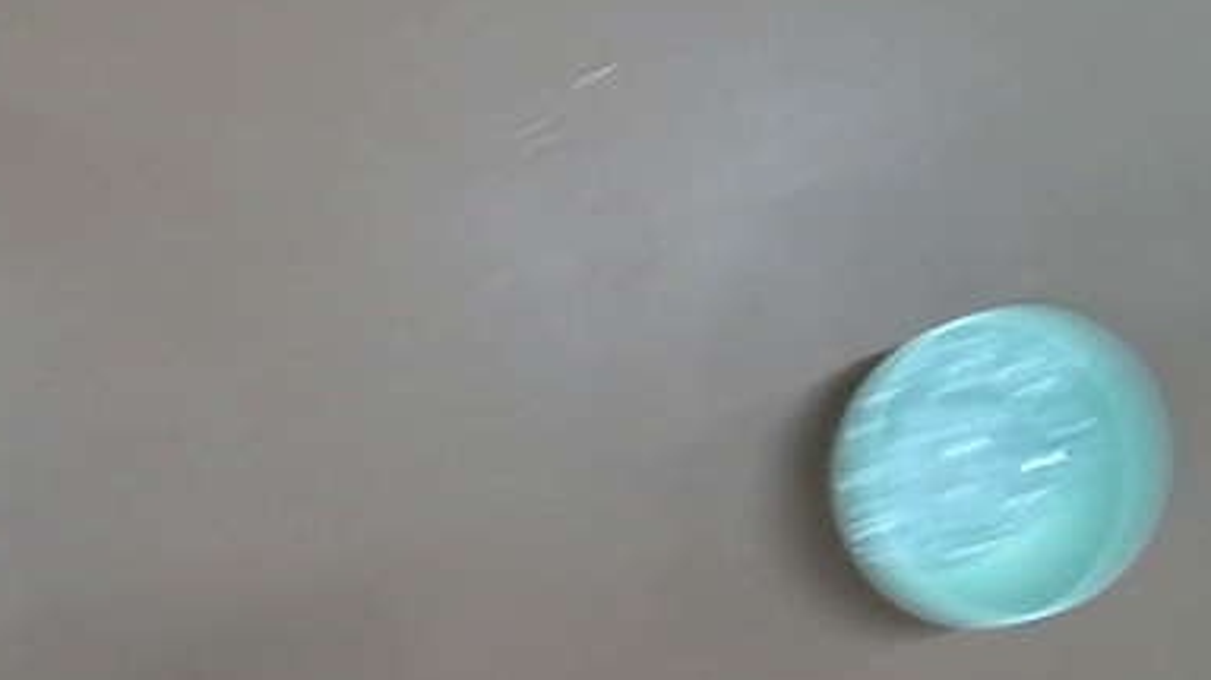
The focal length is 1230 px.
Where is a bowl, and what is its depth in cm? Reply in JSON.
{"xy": [1003, 472], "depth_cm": 54.4}
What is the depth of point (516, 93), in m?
0.55
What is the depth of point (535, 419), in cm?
56.1
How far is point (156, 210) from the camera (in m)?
0.55
